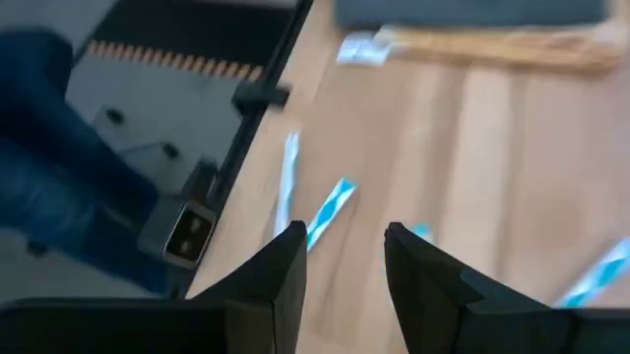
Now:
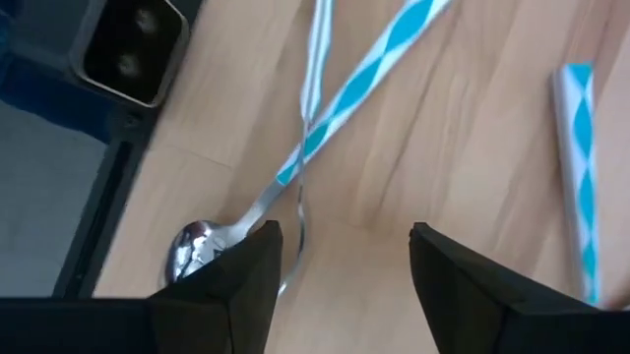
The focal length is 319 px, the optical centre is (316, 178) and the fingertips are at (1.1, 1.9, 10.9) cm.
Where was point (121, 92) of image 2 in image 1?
[180, 259]
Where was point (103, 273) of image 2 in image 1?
out of view
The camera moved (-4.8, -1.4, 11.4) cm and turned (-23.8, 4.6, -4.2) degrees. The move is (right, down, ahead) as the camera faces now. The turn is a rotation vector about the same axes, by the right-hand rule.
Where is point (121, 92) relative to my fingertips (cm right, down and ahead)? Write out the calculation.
Same point in image 1: (180, 259)
Lens distortion: small
With the camera's turn undone = (180, 259) rotated by (23.8, -4.6, 4.2) degrees = (149, 113)
Parallax in x = 149 - 121 = 28 px
Pixels from centre = 149 - 316 = -167 px
Depth = (focal length * move right - pixels from centre * move ahead) / parallax = (319 * (-4.8) - (-167) * 11.4) / 28 = (-1531.2 - (-1903.8)) / 28 = 372.6 / 28 = 13.3 cm
Right of the camera = (x - centre x) * depth / focal length = (121 - 316) * 13.3 / 319 = -8.1 cm
Down from the camera = (y - centre y) * depth / focal length = (92 - 178) * 13.3 / 319 = -3.6 cm
From the fingertips = (right, down, depth) - fingertips = (-8.1, -3.6, 13.3) - (1.1, 1.9, 10.9) = (-9.2, -5.5, 2.4) cm
Between the fingers? no
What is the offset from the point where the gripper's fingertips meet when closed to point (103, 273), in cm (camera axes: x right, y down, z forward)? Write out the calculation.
Same point in image 1: out of view, so can't triangulate
Depth ~ 14.6 cm
Right of the camera ~ -9.9 cm
Down from the camera ~ 4.4 cm
From the fingertips = (right, down, depth) - fingertips = (-9.9, 4.4, 14.6) - (1.1, 1.9, 10.9) = (-11.0, 2.5, 3.7) cm
Between the fingers? no
